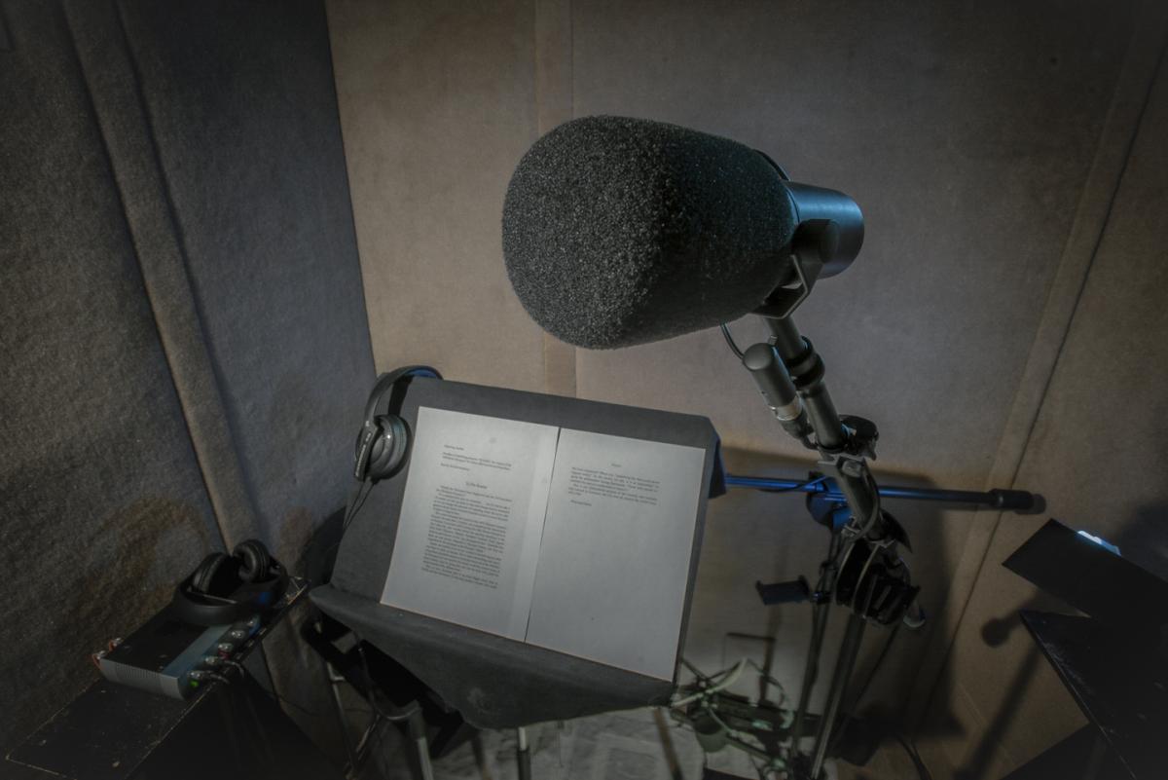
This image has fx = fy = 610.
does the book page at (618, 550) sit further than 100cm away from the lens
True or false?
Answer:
False
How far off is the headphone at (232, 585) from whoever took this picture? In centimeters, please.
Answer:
About 87.5cm
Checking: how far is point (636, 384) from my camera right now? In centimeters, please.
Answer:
About 120.5cm
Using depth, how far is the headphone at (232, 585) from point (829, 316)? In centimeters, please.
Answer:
About 103.9cm
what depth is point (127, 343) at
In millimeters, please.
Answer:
About 873mm
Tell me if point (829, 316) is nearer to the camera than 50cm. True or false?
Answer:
False
